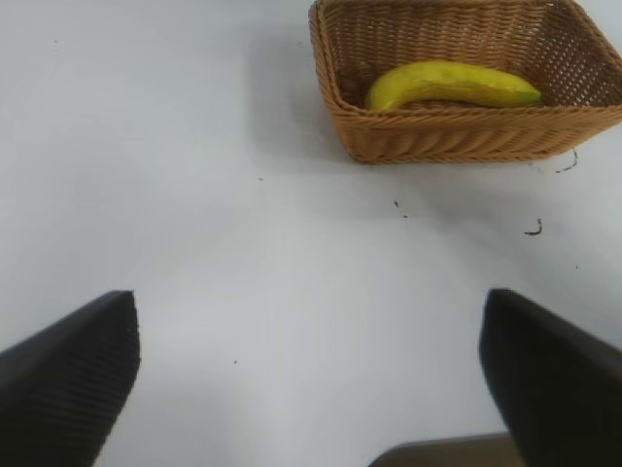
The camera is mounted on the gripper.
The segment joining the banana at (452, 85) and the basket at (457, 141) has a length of 72 millimetres.
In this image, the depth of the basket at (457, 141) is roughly 400 millimetres.
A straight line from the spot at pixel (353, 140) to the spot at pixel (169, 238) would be 159 millimetres long.
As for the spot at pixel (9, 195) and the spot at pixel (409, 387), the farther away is the spot at pixel (9, 195).
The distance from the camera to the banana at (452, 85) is 444 millimetres.
